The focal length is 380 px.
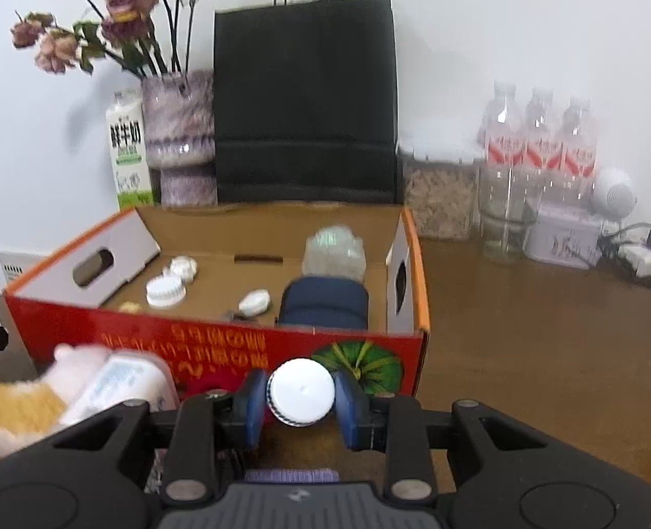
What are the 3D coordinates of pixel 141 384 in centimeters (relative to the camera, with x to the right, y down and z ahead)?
(-9.3, 6.0, 17.2)

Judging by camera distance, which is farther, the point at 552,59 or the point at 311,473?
the point at 552,59

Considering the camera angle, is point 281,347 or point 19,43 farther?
point 19,43

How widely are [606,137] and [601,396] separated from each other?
0.454 meters

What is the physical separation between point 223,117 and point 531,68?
0.466 meters

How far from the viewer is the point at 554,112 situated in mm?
466

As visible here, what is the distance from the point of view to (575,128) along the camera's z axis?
1.503 feet

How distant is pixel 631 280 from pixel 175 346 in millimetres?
545

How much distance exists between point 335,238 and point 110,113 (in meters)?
0.483

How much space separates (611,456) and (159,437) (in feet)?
0.883

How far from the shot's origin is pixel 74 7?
1.854 ft

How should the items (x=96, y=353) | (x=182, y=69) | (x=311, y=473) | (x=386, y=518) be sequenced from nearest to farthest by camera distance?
(x=386, y=518), (x=311, y=473), (x=96, y=353), (x=182, y=69)

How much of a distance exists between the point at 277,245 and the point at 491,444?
385 mm

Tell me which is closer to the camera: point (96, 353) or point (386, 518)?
point (386, 518)

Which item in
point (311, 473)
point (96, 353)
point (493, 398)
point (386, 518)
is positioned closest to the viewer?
point (386, 518)

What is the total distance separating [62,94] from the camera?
0.667 m

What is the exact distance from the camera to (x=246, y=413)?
0.312 feet

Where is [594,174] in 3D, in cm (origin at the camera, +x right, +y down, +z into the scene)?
(40.9, -14.2, 46.6)

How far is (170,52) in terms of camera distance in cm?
49.8

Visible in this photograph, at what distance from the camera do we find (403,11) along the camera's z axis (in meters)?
0.480

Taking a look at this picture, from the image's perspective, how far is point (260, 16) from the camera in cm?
43.9

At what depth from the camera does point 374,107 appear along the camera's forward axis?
44.9 centimetres

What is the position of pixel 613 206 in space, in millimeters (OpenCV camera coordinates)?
(438, -95, 457)
